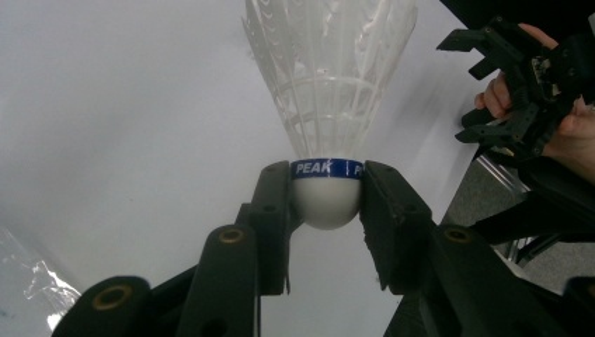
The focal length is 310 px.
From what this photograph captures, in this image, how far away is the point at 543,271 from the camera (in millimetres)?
1322

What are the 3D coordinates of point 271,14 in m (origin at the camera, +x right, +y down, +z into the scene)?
(-0.008, -0.045, 0.089)

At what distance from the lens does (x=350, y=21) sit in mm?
86

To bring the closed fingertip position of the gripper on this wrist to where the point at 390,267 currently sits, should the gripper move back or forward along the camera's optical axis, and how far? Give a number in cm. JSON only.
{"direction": "back", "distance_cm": 3.6}

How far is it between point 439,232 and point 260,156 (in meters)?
0.238

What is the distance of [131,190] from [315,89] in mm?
217

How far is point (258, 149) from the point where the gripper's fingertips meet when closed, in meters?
0.192

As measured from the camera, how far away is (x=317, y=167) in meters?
0.095

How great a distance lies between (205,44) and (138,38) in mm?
62

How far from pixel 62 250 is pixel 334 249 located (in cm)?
22.4

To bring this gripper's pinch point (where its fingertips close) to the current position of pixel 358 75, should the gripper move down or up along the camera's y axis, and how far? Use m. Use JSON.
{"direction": "up", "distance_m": 0.035}

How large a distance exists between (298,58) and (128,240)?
0.720 feet

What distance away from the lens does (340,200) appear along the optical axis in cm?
9.5

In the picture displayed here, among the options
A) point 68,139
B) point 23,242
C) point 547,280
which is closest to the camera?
point 23,242

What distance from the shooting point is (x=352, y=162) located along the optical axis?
9.7 centimetres

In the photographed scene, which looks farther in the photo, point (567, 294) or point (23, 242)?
point (23, 242)

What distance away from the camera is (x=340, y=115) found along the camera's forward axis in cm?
9.4

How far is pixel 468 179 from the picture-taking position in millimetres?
1287

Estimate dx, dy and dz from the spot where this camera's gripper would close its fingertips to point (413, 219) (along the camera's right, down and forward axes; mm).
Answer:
(18, 5, -40)

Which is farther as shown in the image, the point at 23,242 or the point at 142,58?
the point at 142,58

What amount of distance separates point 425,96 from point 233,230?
0.385 meters

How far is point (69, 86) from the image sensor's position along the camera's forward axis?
10.01 inches

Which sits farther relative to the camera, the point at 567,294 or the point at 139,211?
the point at 139,211

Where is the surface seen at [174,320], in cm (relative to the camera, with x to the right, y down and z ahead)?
(-2.5, 3.1, 6.2)

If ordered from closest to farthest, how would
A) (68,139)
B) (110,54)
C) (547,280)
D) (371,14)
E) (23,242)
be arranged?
(371,14)
(23,242)
(68,139)
(110,54)
(547,280)

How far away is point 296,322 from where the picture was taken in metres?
0.268

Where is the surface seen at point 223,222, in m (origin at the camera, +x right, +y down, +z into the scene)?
(-0.066, 0.048, 0.269)
